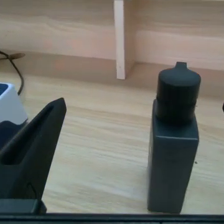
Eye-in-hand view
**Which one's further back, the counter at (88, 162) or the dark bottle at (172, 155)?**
The counter

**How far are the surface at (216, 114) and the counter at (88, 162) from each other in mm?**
222 mm

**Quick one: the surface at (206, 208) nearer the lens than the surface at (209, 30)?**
Yes

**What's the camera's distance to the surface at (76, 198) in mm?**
233 mm

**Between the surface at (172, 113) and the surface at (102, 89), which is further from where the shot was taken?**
The surface at (102, 89)

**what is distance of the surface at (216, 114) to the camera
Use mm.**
330 mm

